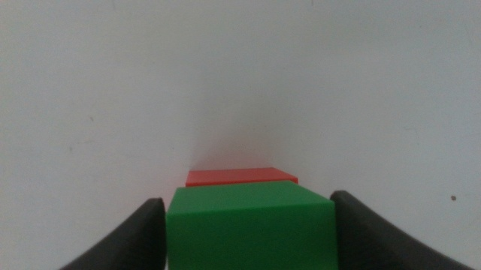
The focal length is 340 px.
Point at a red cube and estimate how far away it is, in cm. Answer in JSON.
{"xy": [240, 178], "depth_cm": 18.0}
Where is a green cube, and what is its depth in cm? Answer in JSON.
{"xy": [250, 229], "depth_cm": 10.4}
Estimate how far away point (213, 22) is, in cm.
19.6
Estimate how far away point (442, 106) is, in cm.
21.1
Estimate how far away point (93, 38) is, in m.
0.189
